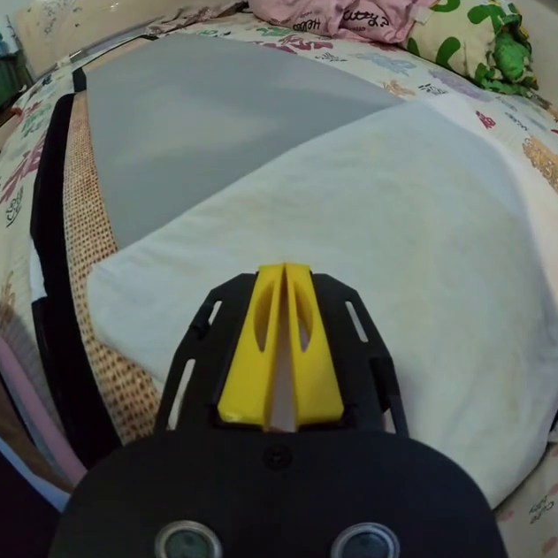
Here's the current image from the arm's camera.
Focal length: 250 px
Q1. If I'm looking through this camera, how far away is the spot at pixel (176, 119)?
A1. In this image, the depth of the spot at pixel (176, 119) is roughly 0.366 meters.

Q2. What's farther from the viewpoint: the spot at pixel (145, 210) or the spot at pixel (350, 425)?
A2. Comparing the spot at pixel (350, 425) and the spot at pixel (145, 210), the more distant object is the spot at pixel (145, 210).

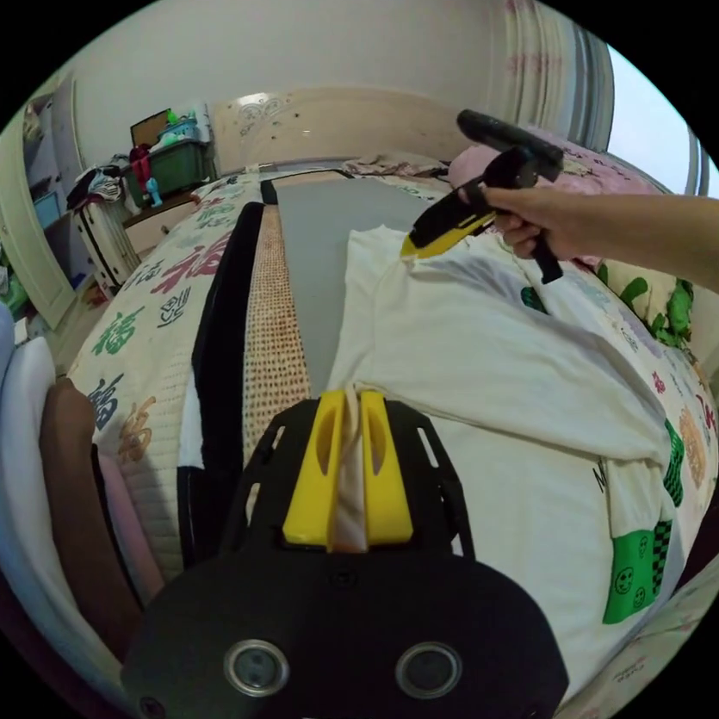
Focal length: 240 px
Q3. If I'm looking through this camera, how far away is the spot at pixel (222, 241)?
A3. In this image, the depth of the spot at pixel (222, 241) is roughly 0.500 meters.

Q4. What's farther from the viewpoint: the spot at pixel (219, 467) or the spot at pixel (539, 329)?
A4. Comparing the spot at pixel (539, 329) and the spot at pixel (219, 467), the more distant object is the spot at pixel (539, 329).

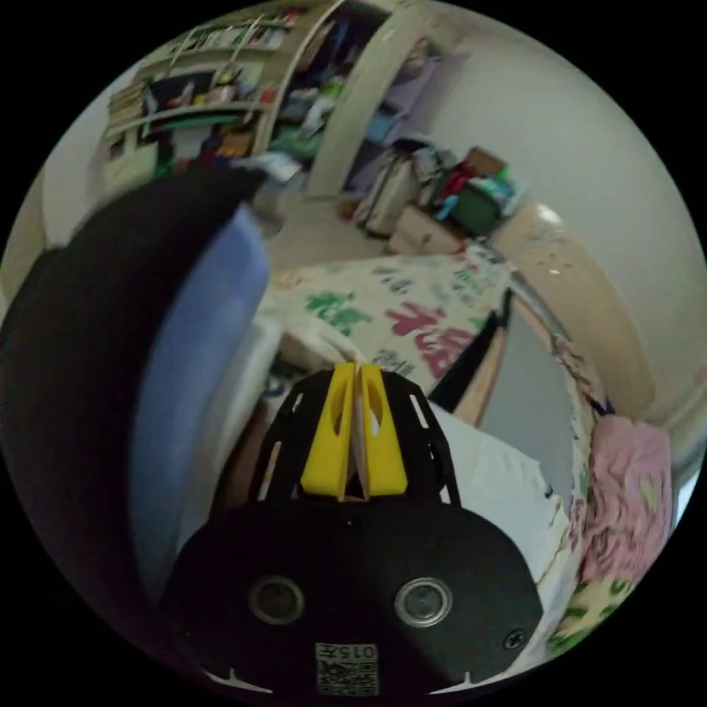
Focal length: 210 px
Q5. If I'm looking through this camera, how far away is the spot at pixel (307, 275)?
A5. In this image, the depth of the spot at pixel (307, 275) is roughly 0.478 meters.

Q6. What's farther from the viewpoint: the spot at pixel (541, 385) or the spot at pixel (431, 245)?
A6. Comparing the spot at pixel (431, 245) and the spot at pixel (541, 385), the more distant object is the spot at pixel (431, 245).

